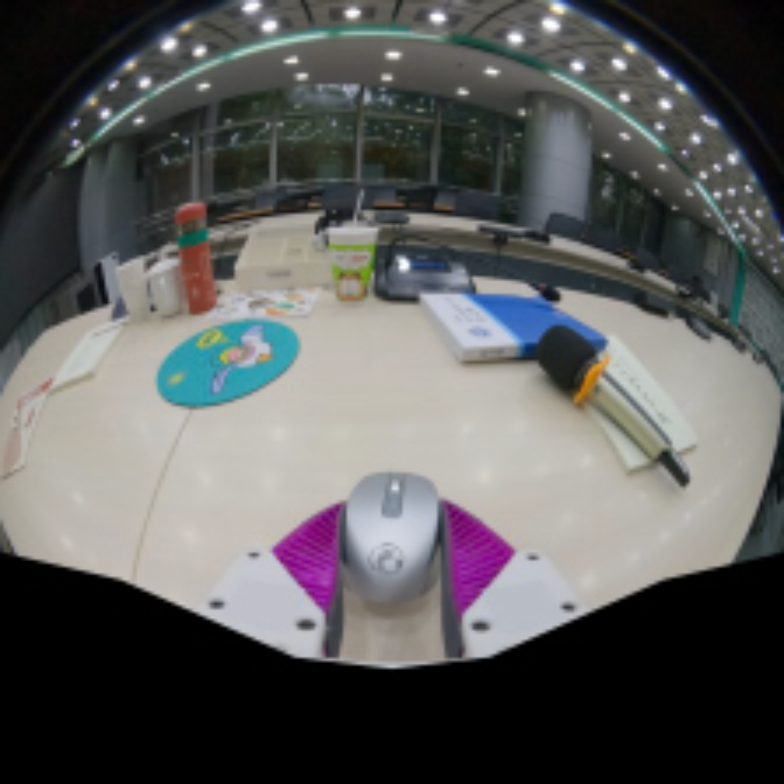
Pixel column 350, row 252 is 0.099 m above the table.
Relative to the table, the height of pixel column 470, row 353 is 0.018 m.
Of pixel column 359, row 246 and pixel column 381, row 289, pixel column 381, row 289 is lower.
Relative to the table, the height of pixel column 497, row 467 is 0.000 m.
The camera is 0.213 m above the table.
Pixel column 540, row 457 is 0.000 m above the table.
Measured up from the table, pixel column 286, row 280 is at 0.019 m.
